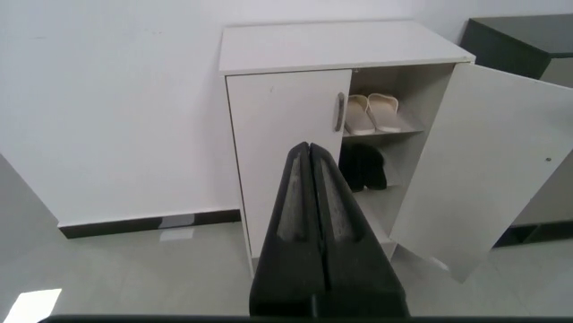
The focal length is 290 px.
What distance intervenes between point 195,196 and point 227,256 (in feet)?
0.87

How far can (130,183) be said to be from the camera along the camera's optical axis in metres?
1.06

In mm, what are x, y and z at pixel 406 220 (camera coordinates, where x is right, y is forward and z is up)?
(394, 948, -180)

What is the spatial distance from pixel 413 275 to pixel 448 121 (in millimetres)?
653

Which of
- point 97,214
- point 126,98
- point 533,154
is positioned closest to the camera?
point 533,154

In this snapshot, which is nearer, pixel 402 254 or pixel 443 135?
pixel 443 135

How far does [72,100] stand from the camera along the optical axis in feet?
2.76

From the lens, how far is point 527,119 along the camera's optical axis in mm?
600

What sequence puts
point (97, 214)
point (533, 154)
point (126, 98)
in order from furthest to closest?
point (97, 214) → point (126, 98) → point (533, 154)

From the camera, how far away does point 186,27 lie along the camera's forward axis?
0.76m

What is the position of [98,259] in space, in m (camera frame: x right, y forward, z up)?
(-0.737, 1.131, -0.370)

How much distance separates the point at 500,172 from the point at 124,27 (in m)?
0.99

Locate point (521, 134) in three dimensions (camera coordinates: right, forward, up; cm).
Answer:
(50.5, 61.9, 6.6)

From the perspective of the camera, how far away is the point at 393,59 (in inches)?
23.91

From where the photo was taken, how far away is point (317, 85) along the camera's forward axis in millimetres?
620

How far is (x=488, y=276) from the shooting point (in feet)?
3.59

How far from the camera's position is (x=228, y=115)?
2.070 feet

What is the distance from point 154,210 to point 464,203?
1089mm

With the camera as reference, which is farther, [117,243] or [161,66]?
[117,243]

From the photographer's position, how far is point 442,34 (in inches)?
34.15

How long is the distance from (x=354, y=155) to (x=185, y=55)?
60.8 centimetres

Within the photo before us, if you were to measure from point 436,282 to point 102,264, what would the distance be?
127.2 cm

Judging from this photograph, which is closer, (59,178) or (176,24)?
(176,24)
